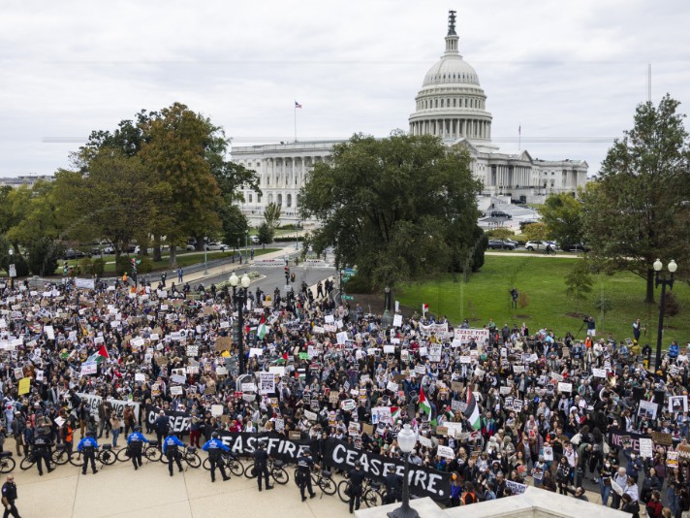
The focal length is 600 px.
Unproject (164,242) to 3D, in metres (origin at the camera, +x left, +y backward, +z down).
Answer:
(17.99, -60.04, -1.69)

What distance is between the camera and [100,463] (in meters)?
17.9

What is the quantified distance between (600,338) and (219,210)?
44455mm

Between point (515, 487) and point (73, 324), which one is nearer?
point (515, 487)

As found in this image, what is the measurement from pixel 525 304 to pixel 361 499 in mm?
26264

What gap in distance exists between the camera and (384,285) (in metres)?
36.0

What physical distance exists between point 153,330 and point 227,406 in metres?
10.4

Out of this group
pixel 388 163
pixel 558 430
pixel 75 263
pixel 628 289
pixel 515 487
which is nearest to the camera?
pixel 515 487

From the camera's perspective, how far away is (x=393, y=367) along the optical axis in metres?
23.5

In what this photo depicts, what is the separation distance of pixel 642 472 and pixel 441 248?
1994cm

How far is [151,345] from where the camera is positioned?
2657 centimetres

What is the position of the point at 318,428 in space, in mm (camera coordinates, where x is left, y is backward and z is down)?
(756, -17105, 4788)

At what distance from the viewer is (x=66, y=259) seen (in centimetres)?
7073

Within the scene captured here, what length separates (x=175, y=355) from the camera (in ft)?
83.0

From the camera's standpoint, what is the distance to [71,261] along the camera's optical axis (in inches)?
2583

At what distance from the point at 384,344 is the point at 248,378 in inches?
277

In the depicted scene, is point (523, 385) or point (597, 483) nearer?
point (597, 483)

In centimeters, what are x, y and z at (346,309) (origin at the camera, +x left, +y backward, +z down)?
(-8, -3538, 298)

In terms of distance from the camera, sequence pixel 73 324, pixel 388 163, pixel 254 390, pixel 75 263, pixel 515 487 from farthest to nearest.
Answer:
pixel 75 263 > pixel 388 163 > pixel 73 324 > pixel 254 390 > pixel 515 487

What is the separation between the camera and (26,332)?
29.7 m

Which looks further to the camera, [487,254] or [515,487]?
[487,254]

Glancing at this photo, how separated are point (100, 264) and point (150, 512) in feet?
146

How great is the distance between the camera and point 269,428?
1764 centimetres
